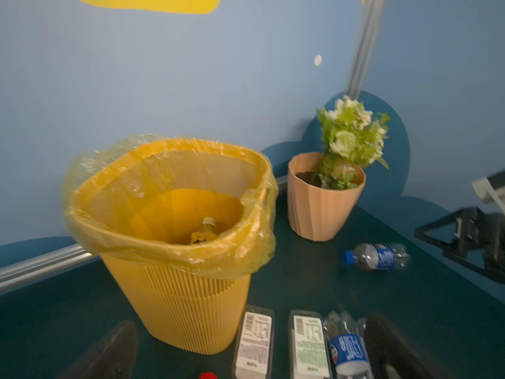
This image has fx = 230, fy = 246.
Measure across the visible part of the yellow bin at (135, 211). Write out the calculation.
Real size ≈ 26.2 cm
Edges: (122, 290), (271, 172)
Size in the image = √((271 - 122)² + (290 - 172)²) = 190 px
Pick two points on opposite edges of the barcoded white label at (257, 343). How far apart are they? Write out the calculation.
Real size ≈ 5.4 cm
Edges: (240, 340), (269, 345)
Size in the image = √((269 - 240)² + (345 - 340)²) = 29 px
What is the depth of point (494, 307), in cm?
52.9
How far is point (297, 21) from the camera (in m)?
0.516
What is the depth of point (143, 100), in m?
0.439
